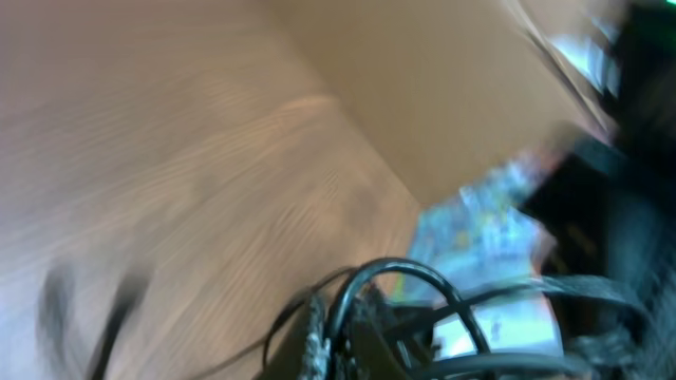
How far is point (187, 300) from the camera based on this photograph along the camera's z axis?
0.400 metres

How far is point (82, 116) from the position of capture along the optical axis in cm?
42.7

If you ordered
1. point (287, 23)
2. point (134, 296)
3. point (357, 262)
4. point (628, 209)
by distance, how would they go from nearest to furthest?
point (628, 209) < point (134, 296) < point (357, 262) < point (287, 23)

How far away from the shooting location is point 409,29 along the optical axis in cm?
78.5

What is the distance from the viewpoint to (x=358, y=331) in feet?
0.235

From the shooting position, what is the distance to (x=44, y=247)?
1.096 ft

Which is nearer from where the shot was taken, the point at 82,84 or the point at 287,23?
the point at 82,84

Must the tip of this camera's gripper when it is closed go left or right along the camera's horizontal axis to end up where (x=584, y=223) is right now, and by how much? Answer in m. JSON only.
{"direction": "right", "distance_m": 0.122}

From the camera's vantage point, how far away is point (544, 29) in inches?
27.13

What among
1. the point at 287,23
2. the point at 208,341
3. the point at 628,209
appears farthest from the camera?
the point at 287,23

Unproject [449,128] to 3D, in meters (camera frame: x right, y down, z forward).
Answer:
(0.272, -0.154, 0.844)

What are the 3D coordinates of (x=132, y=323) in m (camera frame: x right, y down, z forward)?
(-0.213, 0.137, 0.351)

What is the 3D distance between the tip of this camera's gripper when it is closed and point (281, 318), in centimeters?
41.2

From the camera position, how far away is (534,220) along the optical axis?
199 mm

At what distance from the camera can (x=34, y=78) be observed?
410 millimetres

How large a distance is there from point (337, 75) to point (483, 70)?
1.161 ft

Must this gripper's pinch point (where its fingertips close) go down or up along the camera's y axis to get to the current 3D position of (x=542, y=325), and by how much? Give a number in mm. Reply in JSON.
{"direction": "down", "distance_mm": 106}

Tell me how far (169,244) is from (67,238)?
102mm

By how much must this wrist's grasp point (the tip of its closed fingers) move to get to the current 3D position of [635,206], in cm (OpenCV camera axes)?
(12.8, -2.7, 5.1)

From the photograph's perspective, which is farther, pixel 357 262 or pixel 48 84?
pixel 357 262

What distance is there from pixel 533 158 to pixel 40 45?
3.021 ft

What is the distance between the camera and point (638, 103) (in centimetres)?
19.1

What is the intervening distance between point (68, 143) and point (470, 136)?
30.54 inches

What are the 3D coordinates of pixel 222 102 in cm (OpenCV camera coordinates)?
(-21.0, -15.8, 61.6)

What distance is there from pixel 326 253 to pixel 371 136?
43.3 centimetres

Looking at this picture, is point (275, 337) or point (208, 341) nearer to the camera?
point (208, 341)

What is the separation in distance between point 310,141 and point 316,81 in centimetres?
24.5
